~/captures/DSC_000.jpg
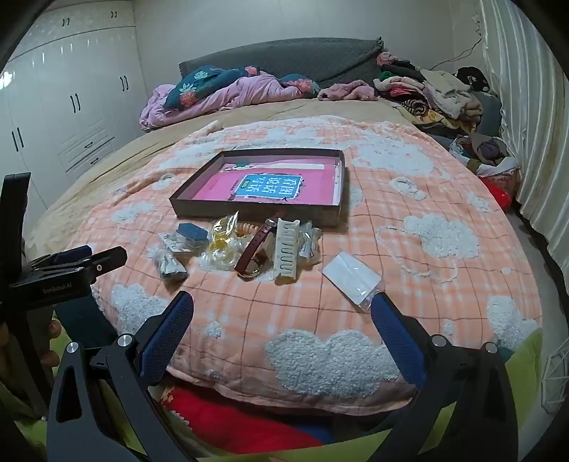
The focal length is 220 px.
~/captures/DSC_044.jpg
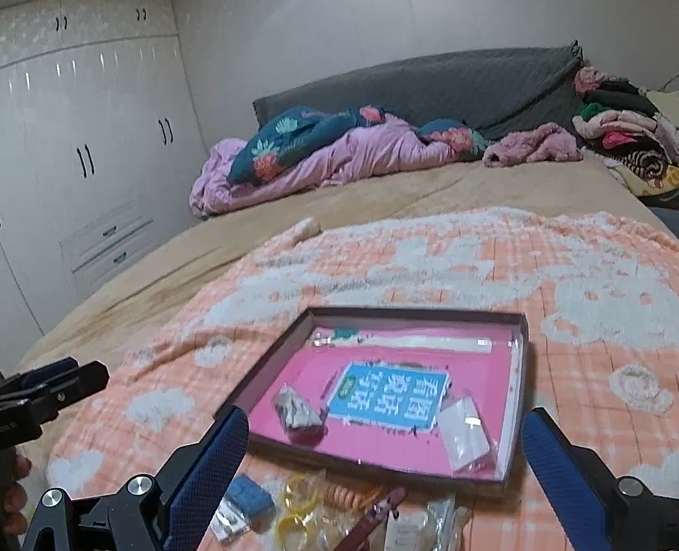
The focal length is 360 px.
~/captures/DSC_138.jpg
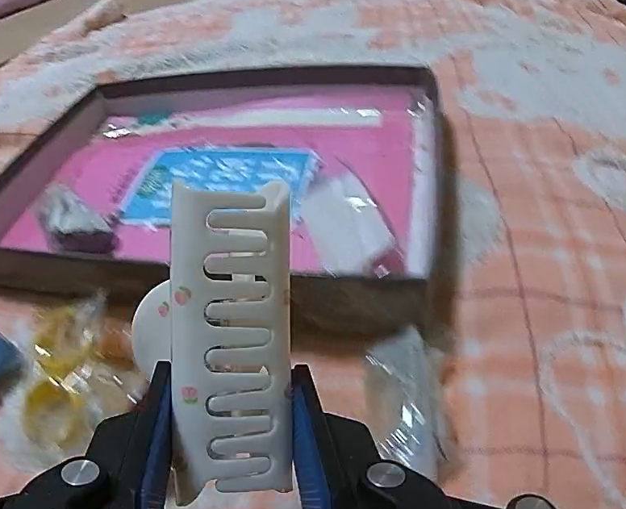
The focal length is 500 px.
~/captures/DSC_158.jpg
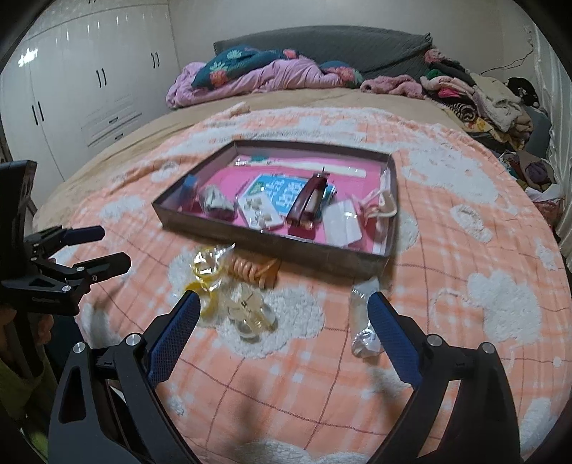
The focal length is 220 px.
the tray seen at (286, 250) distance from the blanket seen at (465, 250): 21.9cm
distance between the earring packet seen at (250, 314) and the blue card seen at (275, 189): 19.3cm
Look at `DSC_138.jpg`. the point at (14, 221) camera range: 32.9cm
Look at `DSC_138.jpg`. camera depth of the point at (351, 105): 38.4cm
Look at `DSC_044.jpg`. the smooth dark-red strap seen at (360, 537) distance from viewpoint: 20.6cm
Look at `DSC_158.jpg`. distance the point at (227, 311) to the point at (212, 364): 5.5cm
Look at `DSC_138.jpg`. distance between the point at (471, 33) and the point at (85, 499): 59.0cm
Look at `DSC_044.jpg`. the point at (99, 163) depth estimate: 199.8cm
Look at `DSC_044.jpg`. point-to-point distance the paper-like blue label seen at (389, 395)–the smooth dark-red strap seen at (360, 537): 17.5cm
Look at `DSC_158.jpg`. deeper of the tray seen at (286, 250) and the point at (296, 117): the point at (296, 117)
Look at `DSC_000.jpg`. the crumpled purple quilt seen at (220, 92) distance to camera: 137.4cm
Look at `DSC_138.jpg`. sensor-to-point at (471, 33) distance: 52.2cm
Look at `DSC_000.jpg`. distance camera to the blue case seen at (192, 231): 31.7cm
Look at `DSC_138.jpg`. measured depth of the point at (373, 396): 21.1cm
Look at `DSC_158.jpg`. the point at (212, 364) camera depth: 16.0cm
